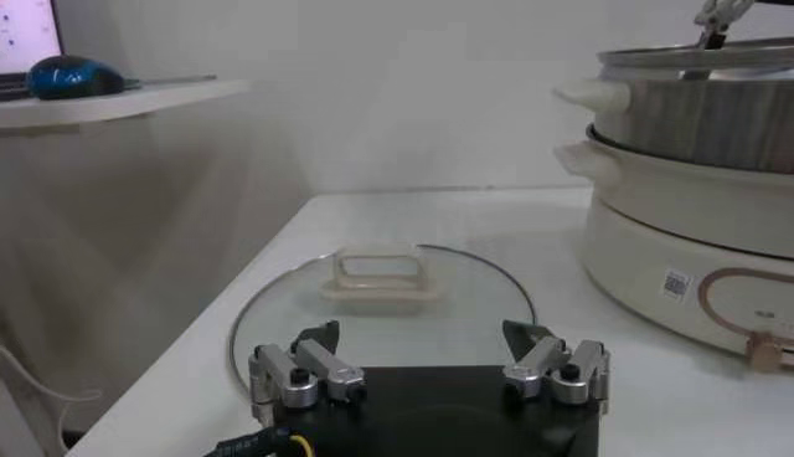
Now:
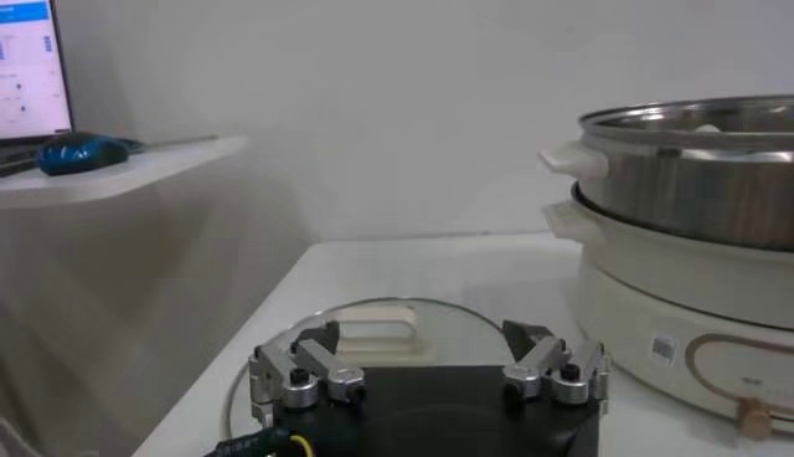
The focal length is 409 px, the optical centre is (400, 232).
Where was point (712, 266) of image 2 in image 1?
[734, 196]
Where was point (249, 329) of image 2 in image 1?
[248, 275]
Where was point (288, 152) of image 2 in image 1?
[290, 98]
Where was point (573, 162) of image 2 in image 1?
[592, 92]
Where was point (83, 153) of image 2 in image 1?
[77, 77]
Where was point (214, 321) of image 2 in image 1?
[213, 272]
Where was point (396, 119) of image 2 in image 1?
[402, 66]
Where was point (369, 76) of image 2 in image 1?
[375, 18]
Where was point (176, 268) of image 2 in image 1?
[175, 218]
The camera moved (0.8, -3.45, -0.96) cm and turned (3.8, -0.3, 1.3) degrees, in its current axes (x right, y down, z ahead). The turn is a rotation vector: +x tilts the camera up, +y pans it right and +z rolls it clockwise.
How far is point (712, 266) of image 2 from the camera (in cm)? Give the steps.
In image 1: (734, 196)
Lens distortion: small
Without the rotation = (734, 196) rotated by (-3.8, 0.3, -1.3) degrees = (736, 216)
Parallax in y = 216 - 266 = -50 px
Pixels from centre = 216 - 232 = -16 px
Depth = (focal length · move down - pixels from centre · move ahead) / parallax = (409 · (-3.45) - (-16) · (-0.96)) / (-50) = (-1411.05 - 15.36) / (-50) = -1426.41 / (-50) = 28.5 cm
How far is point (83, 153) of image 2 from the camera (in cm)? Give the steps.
In image 1: (77, 77)
Lens distortion: small
Without the rotation = (77, 77) rotated by (-3.8, 0.3, -1.3) degrees = (84, 115)
Parallax in y = 115 - 153 = -38 px
Pixels from centre = 115 - 232 = -117 px
Depth = (focal length · move down - pixels from centre · move ahead) / parallax = (409 · (-3.45) - (-117) · (-0.96)) / (-38) = (-1411.05 - 112.32) / (-38) = -1523.37 / (-38) = 40.1 cm
